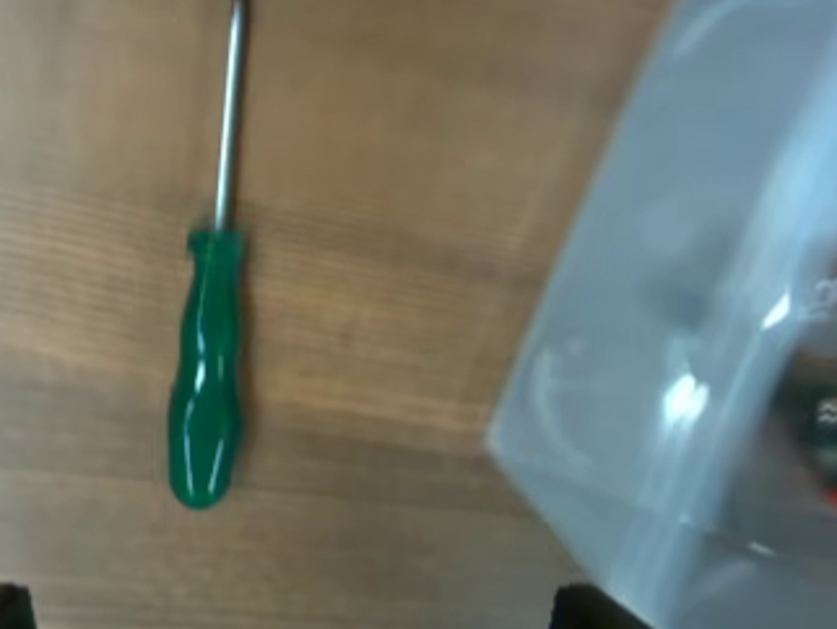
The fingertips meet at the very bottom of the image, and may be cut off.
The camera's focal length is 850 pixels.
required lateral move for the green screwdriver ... left
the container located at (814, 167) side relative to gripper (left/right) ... right
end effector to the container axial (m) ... 0.16
